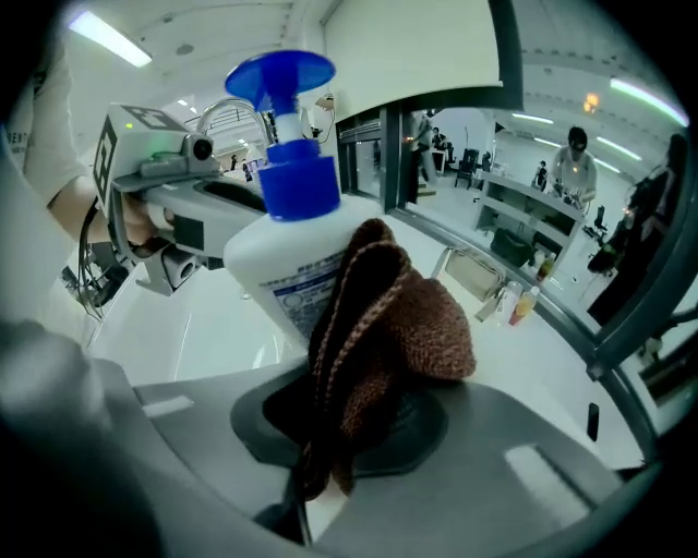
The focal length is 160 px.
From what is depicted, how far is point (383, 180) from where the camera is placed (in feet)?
3.91

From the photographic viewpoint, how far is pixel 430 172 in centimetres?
159.8

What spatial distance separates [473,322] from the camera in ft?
1.68

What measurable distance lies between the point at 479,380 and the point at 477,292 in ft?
1.22

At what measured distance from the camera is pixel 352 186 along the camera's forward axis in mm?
2031

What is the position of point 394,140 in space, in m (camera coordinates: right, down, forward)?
(0.346, -0.990, 1.002)

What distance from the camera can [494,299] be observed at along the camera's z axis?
52.3 cm

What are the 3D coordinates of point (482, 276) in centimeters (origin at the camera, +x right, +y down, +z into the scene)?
(55.8, 1.5, 56.7)

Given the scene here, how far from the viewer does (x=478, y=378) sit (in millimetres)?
357

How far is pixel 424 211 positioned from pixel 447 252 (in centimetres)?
74.1

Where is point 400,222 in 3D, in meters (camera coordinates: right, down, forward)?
(0.412, -0.388, 1.212)

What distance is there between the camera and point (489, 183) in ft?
3.97

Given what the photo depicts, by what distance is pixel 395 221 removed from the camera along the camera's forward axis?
1230 millimetres

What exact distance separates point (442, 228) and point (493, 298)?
0.65 meters

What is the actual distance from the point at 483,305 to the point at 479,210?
146.4 cm

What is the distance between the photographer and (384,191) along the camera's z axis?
123.5 cm

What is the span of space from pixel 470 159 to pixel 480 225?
4.87 meters
